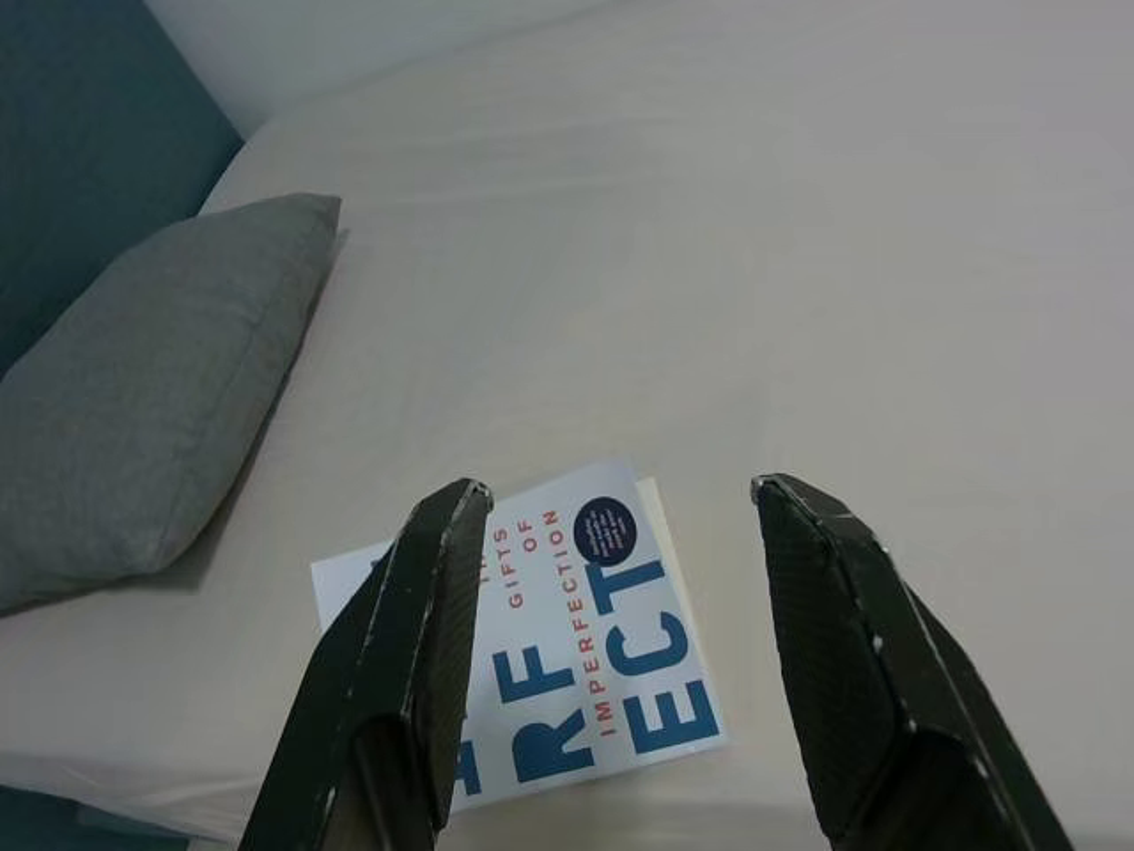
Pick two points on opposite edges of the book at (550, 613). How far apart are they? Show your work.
Physical size: about 14.5 cm
Edges: (520, 493), (591, 777)
Apparent size = sqrt((591 - 520)^2 + (777 - 493)^2) = 293 px
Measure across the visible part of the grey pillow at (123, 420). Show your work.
Physical size: about 35.4 cm
Edges: (36, 600), (223, 214)
Apparent size = sqrt((223 - 36)^2 + (600 - 214)^2) = 429 px
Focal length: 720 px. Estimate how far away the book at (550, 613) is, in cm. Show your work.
Depth = focal length * physical size / apparent size = 720 * 14.5 / 293 = 35.6 cm
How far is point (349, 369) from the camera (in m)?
0.59
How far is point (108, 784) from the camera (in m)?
0.49
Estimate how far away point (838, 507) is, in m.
0.09
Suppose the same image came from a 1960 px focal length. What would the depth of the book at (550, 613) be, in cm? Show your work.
Depth = focal length * physical size / apparent size = 1960 * 14.5 / 293 = 97.0 cm
